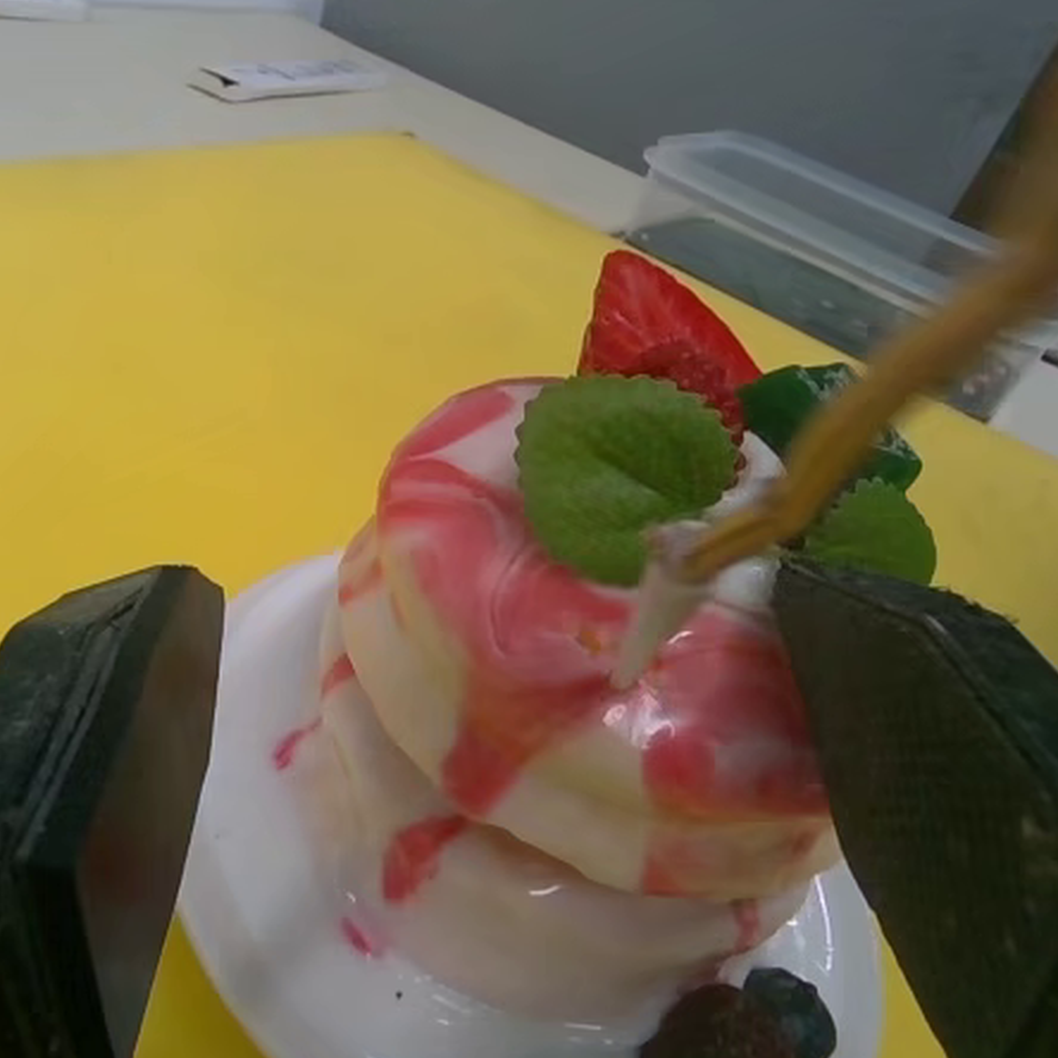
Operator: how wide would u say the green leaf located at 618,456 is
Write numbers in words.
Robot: two centimetres
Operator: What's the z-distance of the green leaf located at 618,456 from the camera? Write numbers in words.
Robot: ten centimetres
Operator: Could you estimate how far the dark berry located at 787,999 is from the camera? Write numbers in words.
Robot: thirteen centimetres
